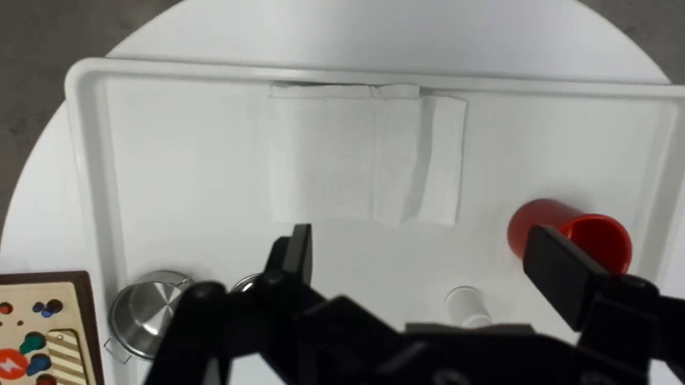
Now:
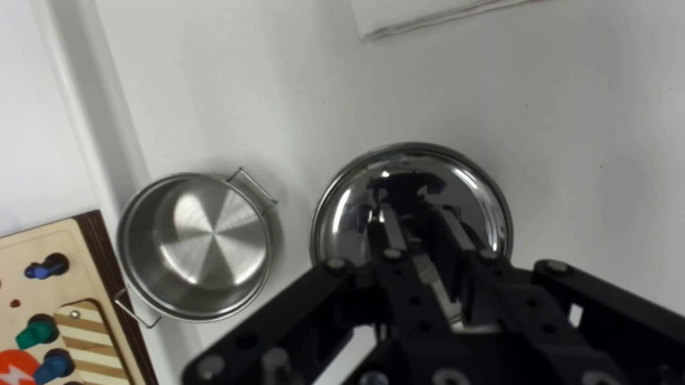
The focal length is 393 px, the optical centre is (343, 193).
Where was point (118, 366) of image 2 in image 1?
[80, 371]
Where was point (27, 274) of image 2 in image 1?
[33, 309]
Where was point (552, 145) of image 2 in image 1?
[371, 294]
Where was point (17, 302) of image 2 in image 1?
[21, 322]
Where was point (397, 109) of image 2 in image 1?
hidden
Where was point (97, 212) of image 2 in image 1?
[86, 273]
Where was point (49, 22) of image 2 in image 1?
[86, 174]
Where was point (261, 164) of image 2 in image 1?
[200, 269]
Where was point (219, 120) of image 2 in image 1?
[180, 239]
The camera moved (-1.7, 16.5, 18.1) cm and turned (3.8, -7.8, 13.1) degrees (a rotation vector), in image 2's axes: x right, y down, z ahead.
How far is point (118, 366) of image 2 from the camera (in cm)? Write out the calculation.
Same point in image 1: (80, 371)
Lens distortion: small
Without the rotation = (80, 371) rotated by (-3.8, 7.8, -13.1) degrees = (190, 437)
Disparity in x = 190 - 118 = 72 px
Pixels from centre = 190 - 343 = -153 px
Depth = (focal length · move right - pixels from centre · move ahead) / disparity = (393 · (-1.7) - (-153) · 18.1) / 72 = (-668.1 - (-2769.3)) / 72 = 2101.2 / 72 = 29.2 cm
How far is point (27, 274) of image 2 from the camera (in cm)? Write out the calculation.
Same point in image 1: (33, 309)
Lens distortion: small
Without the rotation = (33, 309) rotated by (-3.8, 7.8, -13.1) degrees = (139, 384)
Disparity in x = 139 - 27 = 112 px
Pixels from centre = 139 - 343 = -204 px
Depth = (focal length · move right - pixels from centre · move ahead) / disparity = (393 · (-1.7) - (-204) · 18.1) / 112 = (-668.1 - (-3692.4)) / 112 = 3024.3 / 112 = 27.0 cm
